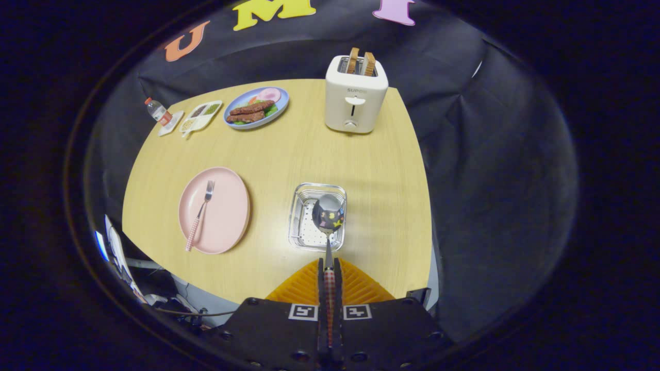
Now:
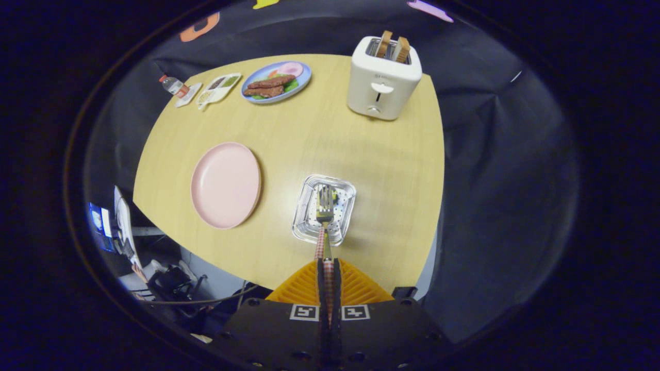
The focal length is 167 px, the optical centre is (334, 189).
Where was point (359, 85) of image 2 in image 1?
[335, 101]
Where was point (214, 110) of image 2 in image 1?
[197, 137]
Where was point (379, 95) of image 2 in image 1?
[353, 108]
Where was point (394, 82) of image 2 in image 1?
[365, 94]
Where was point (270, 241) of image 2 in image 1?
[266, 264]
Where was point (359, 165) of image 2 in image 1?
[344, 178]
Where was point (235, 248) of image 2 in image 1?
[231, 274]
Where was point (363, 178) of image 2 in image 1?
[350, 190]
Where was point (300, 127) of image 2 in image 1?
[283, 149]
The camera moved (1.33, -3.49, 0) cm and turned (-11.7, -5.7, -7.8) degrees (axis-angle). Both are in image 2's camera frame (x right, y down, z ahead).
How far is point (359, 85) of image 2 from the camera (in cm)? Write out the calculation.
Match in image 1: (335, 101)
Lens distortion: too large to triangulate
Depth by eye ≈ 24.6 cm
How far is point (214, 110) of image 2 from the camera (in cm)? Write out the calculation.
Match in image 1: (197, 137)
Lens distortion: too large to triangulate
Depth by eye ≈ 35.6 cm
